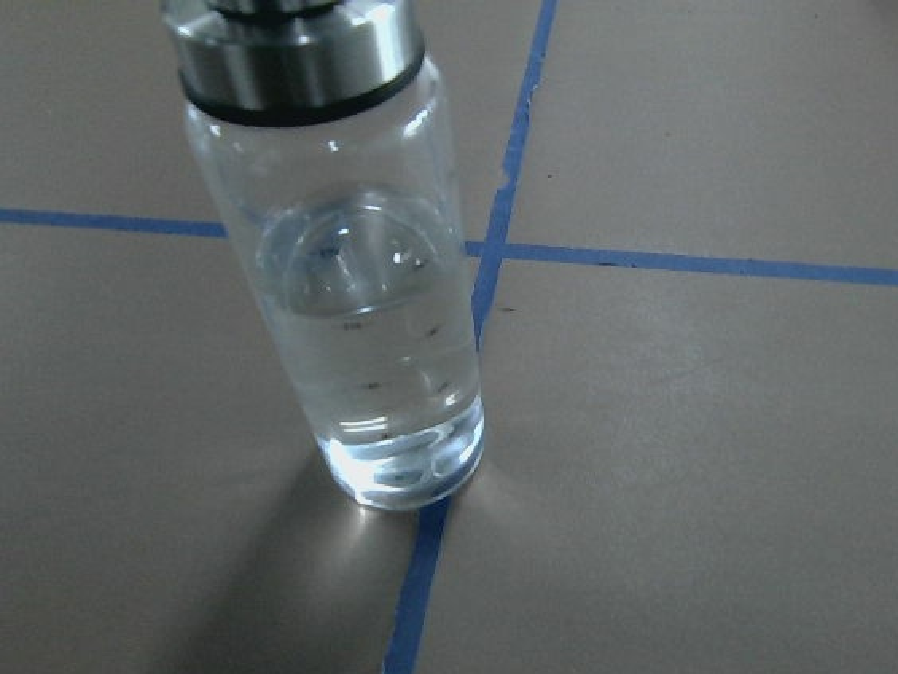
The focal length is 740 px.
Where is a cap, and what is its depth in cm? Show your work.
Position in the image: (263, 62)
Edge pixels: (180, 62), (421, 62)
Size in pixels = 421 - 180 = 241 px
Actual size ≈ 4.9 cm
Depth = focal length * actual size / size in pixels = 740 * 4.9 / 241 = 15.0 cm
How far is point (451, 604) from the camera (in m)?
0.238
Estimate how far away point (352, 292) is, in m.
0.185
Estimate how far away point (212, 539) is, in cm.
25.3
